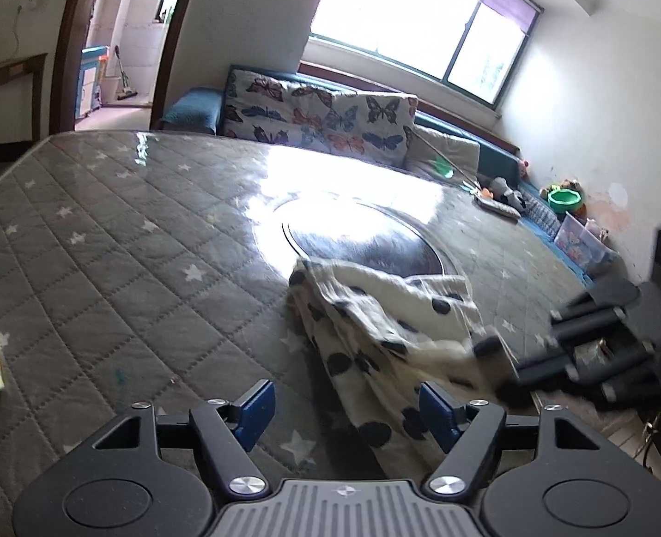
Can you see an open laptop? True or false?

false

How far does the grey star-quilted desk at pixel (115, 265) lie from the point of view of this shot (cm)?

It's roughly 28.2 centimeters from the lens.

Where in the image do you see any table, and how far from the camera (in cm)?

(115, 238), 31.2 centimeters

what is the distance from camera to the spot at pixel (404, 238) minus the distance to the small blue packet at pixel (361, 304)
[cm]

The camera can't see the small blue packet from here.

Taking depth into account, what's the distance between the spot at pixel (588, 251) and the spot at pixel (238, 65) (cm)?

Just about 243.8 centimeters.

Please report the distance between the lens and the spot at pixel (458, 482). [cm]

Roughly 5.6 centimeters from the viewpoint.

